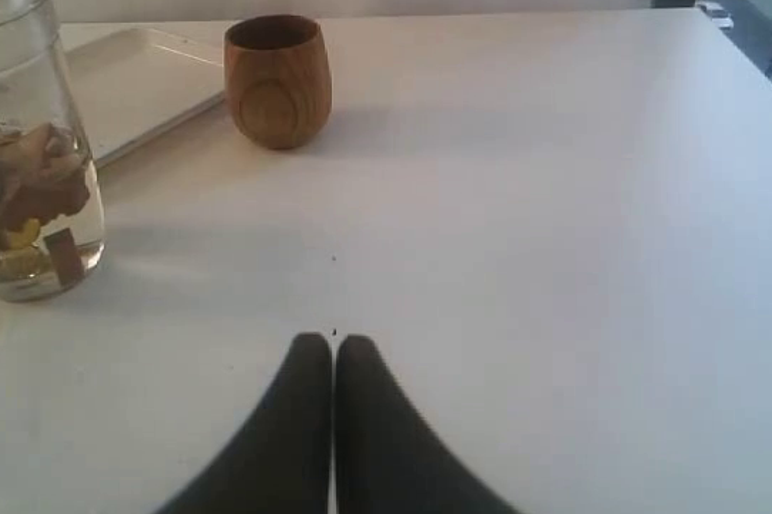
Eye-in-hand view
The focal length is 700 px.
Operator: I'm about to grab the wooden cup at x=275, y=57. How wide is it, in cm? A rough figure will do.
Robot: 7 cm
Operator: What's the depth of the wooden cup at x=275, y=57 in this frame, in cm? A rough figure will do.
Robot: 43 cm
